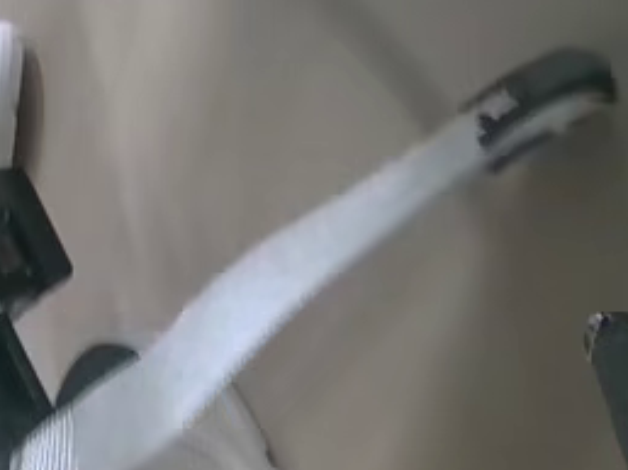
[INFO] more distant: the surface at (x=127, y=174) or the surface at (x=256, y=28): The surface at (x=127, y=174).
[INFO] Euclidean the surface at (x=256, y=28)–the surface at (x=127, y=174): 8.1 centimeters.
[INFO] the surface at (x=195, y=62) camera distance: 26.8 centimeters.
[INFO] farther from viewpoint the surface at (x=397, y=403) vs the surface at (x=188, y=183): The surface at (x=188, y=183).
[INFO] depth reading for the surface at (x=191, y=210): 25.9 centimeters.
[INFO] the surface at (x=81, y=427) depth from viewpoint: 15.6 centimeters.
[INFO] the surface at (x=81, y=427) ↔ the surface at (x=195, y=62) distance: 13.8 centimeters.
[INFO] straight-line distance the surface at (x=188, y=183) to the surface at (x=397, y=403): 10.9 centimeters.
